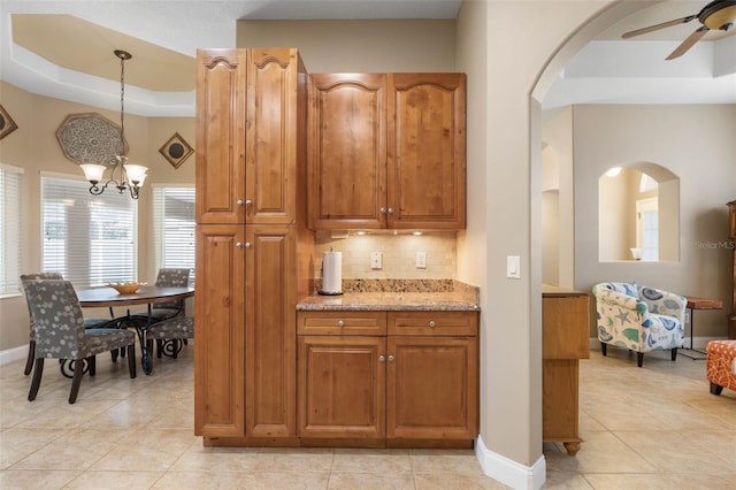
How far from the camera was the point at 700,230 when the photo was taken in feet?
16.7

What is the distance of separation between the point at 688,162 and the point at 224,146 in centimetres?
577

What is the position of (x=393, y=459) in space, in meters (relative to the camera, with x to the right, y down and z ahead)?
(0.16, 1.32, 2.37)

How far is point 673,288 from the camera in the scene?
507 centimetres

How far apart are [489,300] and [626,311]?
307 centimetres

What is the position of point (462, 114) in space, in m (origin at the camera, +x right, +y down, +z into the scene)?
(0.66, -0.91, 2.68)

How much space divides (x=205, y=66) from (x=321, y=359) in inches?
79.6

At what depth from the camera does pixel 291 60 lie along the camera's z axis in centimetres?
246

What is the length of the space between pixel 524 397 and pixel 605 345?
3.33m

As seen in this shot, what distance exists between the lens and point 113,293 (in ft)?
13.3

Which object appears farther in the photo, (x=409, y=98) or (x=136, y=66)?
(x=136, y=66)

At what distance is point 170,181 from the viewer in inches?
216

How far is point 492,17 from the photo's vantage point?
2.18 metres

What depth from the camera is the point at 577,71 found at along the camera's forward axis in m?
4.20

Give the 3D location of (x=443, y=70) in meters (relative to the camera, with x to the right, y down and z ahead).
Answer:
(0.59, -1.36, 3.02)

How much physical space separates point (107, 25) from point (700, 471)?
523 cm

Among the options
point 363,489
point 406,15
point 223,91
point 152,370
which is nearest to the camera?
point 363,489

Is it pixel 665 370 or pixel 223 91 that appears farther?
pixel 665 370

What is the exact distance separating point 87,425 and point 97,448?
44cm

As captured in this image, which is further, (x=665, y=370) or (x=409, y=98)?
(x=665, y=370)

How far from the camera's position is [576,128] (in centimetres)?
505

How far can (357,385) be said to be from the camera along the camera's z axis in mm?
2408

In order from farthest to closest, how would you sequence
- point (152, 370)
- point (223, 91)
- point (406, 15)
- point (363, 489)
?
point (152, 370), point (406, 15), point (223, 91), point (363, 489)
